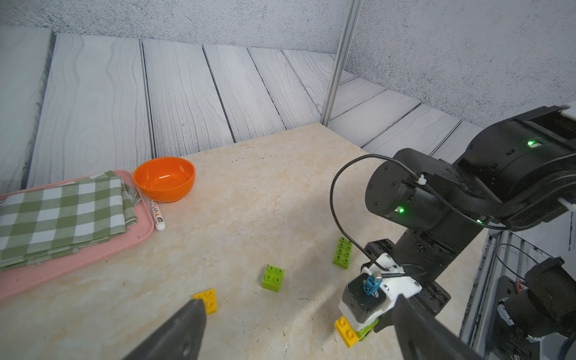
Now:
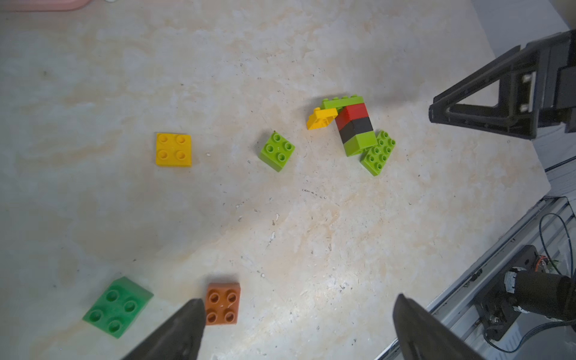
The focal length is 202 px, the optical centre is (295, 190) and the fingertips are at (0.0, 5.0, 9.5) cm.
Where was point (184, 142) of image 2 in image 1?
[211, 294]
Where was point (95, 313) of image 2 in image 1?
out of view
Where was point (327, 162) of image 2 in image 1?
[310, 272]
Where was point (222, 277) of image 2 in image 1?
out of view
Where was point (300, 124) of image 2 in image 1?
[283, 254]
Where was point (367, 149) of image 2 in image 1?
[334, 253]
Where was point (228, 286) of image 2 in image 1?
out of view
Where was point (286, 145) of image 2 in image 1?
[278, 270]
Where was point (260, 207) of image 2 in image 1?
[271, 324]
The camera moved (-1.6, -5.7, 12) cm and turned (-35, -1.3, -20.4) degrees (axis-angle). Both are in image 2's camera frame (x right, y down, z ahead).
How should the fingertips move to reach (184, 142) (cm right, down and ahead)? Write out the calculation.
In image 1: (211, 294)
Lens distortion: small
Without the rotation = (211, 294) rotated by (35, 1.3, 20.4) degrees = (214, 133)
Shift in x = 214 - 184 = 30 px
Pixels from centre = 214 - 295 = -81 px
Depth = (focal length * move right - pixels from centre * move ahead) / shift = (202 * (-1.6) - (-81) * 12) / 30 = (-323.2 - (-972)) / 30 = 648.8 / 30 = 21.6 cm
Right of the camera: about -11.8 cm
Down from the camera: about -4.8 cm
Offset = (right, down, depth) - fingertips = (-11.8, -4.8, 21.6) - (0.0, 5.0, 9.5) = (-11.8, -9.8, 12.1) cm
Between the fingers? no
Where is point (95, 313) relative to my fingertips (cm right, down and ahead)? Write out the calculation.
In image 1: out of view, so can't triangulate
Depth: about 16.3 cm
Right of the camera: about -16.3 cm
Down from the camera: about 9.3 cm
Offset = (right, down, depth) - fingertips = (-16.3, 9.3, 16.3) - (0.0, 5.0, 9.5) = (-16.3, 4.3, 6.8) cm
Between the fingers? no
